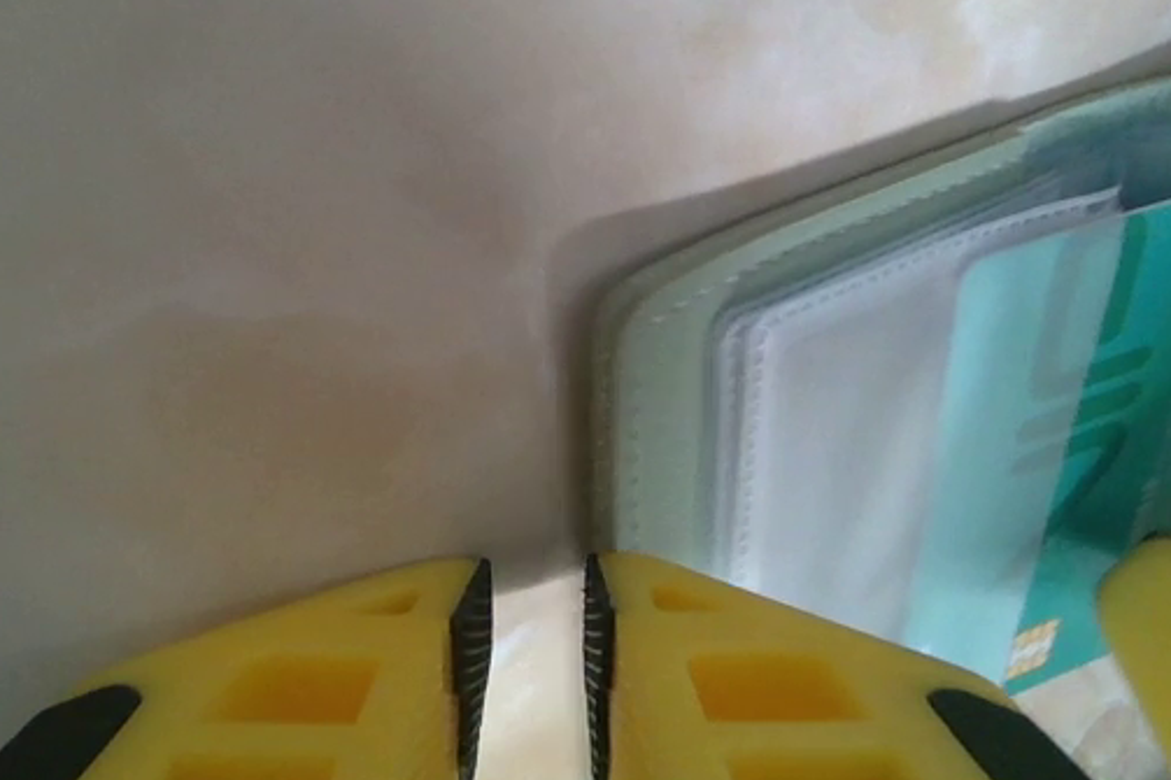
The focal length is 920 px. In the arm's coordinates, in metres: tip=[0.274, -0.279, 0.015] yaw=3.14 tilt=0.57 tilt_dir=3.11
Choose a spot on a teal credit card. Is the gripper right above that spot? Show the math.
Teal credit card: pixel (1104, 343)
Going straight down, the gripper lands at: (524, 580)
Error right in the image ≈ 0.072 m
Error up in the image ≈ 0.014 m
Image right, in the arm's axes = (cos(yaw), sin(yaw)) = (cos(3.14), sin(3.14)) = (-1.000, 0.002)
Image up, in the arm's axes = (-sin(yaw), cos(yaw)) = (-0.002, -1.000)
Move = error right × image right + error up × image up = 0.072 × (-1.000, 0.002) + 0.014 × (-0.002, -1.000) = (-0.072, -0.014) m
Goal = tip + move = (0.274, -0.279) + (-0.072, -0.014) = (0.202, -0.293) m
Length of the move = √((-0.072)² + (-0.014)²) = 0.073 m
Lined up (within 0.02 m)? 0.073 ≥ 0.02, so no
